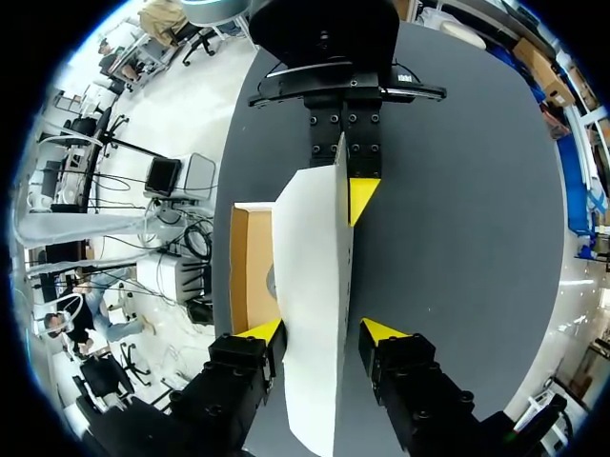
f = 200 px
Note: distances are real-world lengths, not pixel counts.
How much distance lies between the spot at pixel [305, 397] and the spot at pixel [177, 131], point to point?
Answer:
around 187.8 cm
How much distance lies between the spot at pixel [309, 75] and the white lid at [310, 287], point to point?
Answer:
around 13.0 cm
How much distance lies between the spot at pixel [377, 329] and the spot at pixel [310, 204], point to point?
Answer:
around 7.7 cm
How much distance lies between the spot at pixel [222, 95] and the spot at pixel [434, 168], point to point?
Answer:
around 160.6 cm
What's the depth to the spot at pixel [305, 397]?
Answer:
around 10.9 cm
